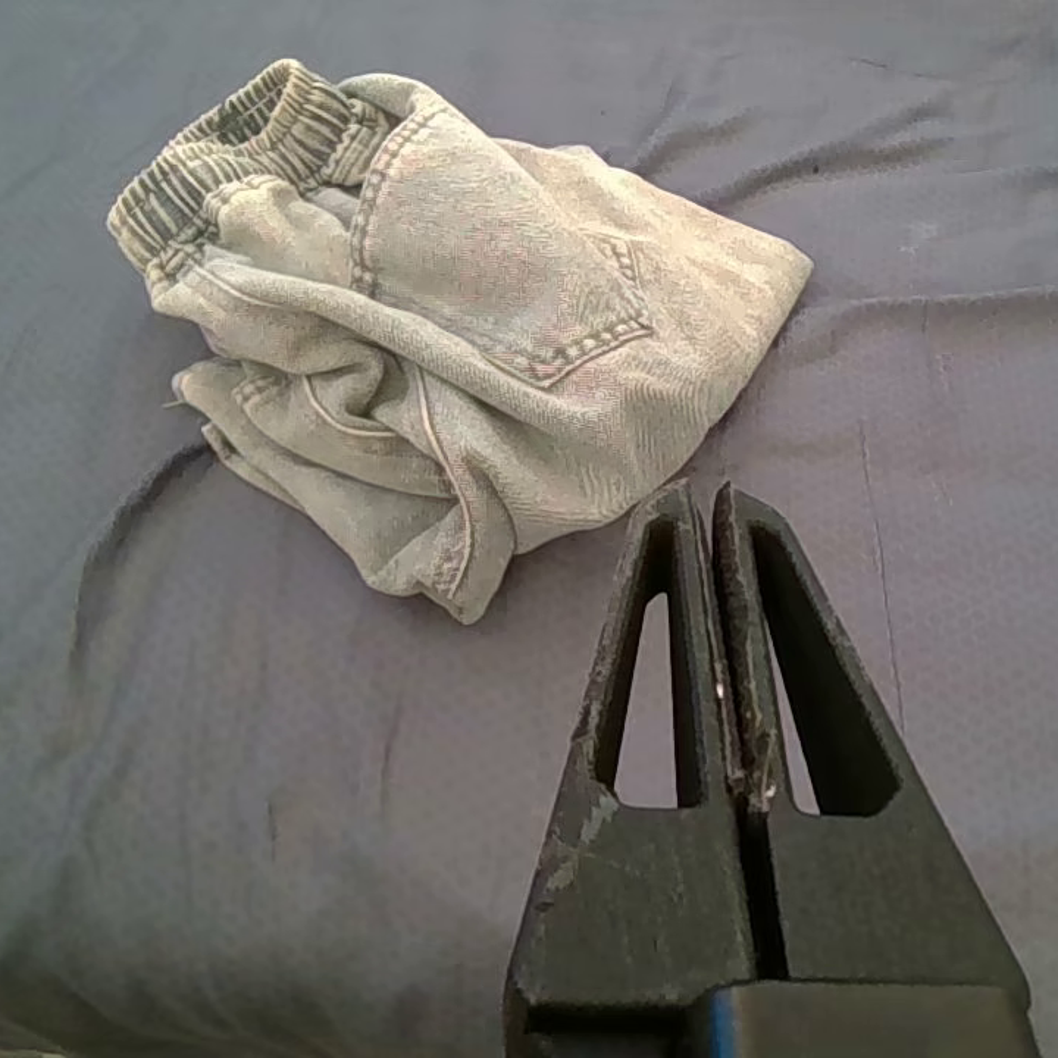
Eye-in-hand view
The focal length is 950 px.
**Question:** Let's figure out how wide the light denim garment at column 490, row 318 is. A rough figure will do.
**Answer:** 20cm

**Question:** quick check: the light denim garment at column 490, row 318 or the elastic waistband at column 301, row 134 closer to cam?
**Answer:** the light denim garment

